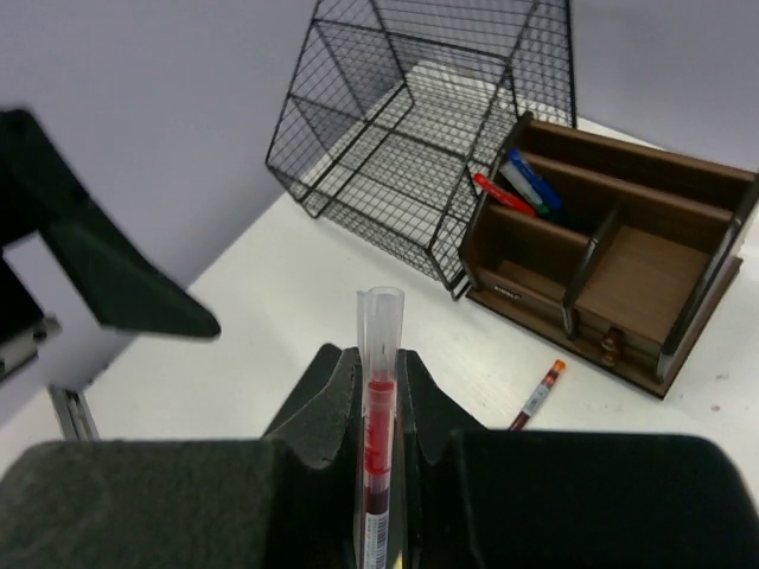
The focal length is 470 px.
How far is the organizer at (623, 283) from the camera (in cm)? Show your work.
Actual size ≈ 17.7 cm
Edges: (553, 342), (650, 148)
Size in the image = √((650 − 553)² + (342 − 148)²) = 217 px
Distance = focal length × actual size ÷ size in the image = 470 × 17.7 ÷ 217 = 38.3 cm
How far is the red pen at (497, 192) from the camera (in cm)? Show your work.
Actual size ≈ 6.4 cm
Edges: (473, 176), (534, 216)
Size in the image = √((534 − 473)² + (216 − 176)²) = 73 px
Distance = focal length × actual size ÷ size in the image = 470 × 6.4 ÷ 73 = 41.2 cm
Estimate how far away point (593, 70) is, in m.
0.48
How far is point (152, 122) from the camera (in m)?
0.56
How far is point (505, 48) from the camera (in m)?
0.54
